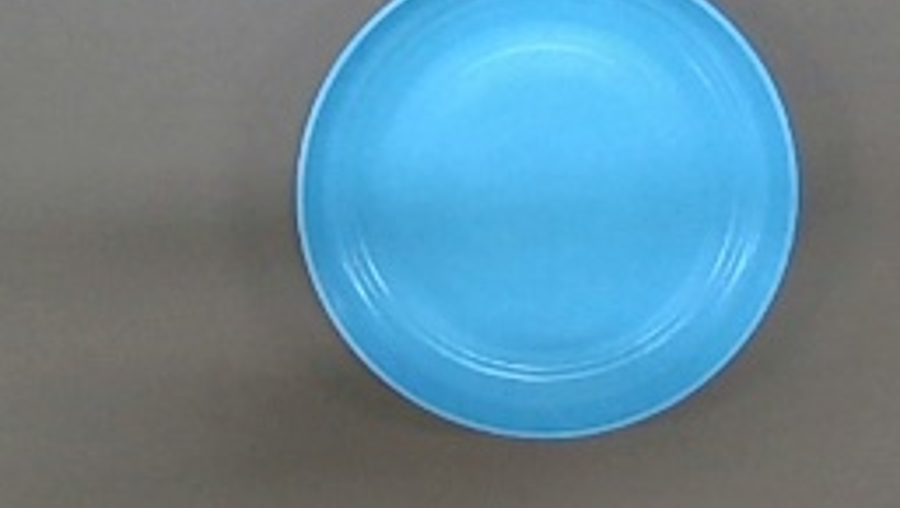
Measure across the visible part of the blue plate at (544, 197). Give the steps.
True size ≈ 19.6 cm
Edges: (299, 192), (796, 192)
Size in pixels = 796 - 299 = 497 px
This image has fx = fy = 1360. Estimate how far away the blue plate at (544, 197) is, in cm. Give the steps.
Depth = focal length × true size / size in pixels = 1360 × 19.6 / 497 = 53.6 cm
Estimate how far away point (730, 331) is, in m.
0.549
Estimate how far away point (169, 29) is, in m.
0.546
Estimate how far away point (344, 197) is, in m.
0.544
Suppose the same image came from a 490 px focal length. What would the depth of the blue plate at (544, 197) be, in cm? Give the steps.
Depth = focal length × true size / size in pixels = 490 × 19.6 / 497 = 19.3 cm
